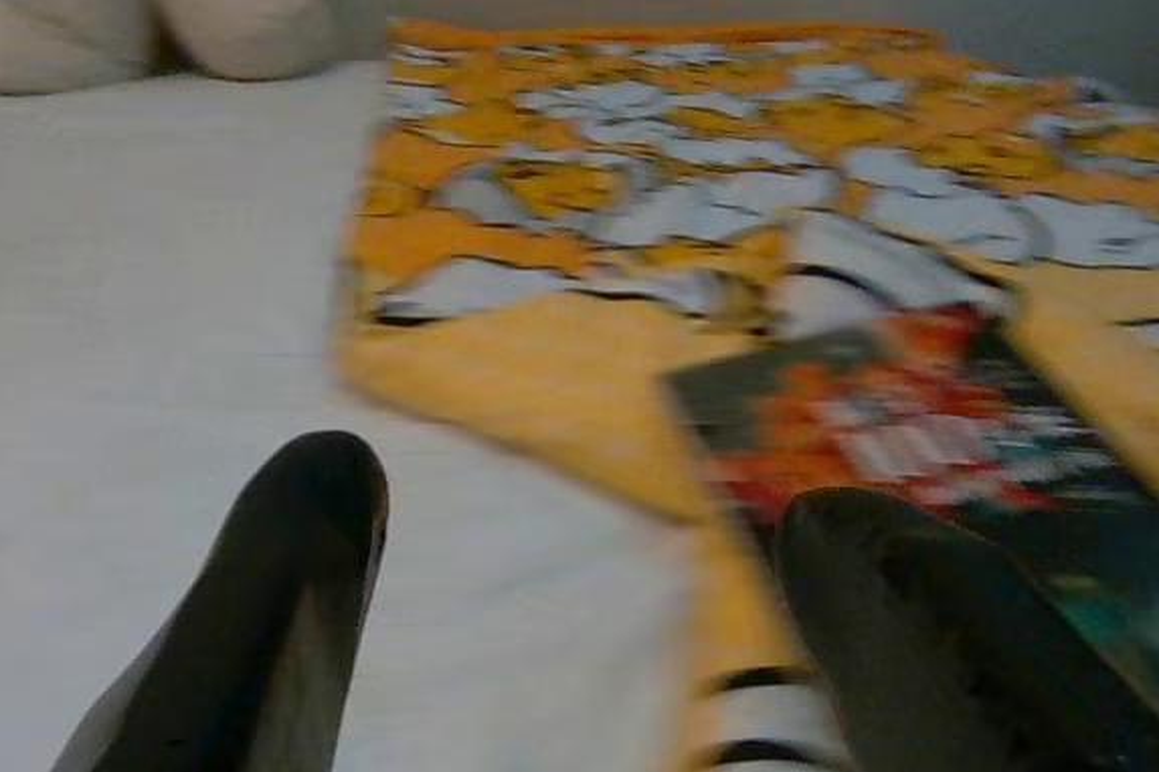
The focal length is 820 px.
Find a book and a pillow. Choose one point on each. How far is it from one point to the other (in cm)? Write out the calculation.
Book: at (917, 407), depth ≈ 30.3 cm
Pillow: at (247, 23), depth ≈ 93.0 cm
Gap in the image plane ≈ 65.3 cm
Depth gap = 93.0 - 30.3 = 62.7 cm
Distance = √(gap in the image plane² + depth gap²) = √(65.3² + 62.7²) = 90.5 cm
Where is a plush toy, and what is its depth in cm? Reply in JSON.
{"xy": [59, 25], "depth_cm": 93.3}
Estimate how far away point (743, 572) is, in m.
0.26
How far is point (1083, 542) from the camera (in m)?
0.26
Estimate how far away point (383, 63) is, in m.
1.02
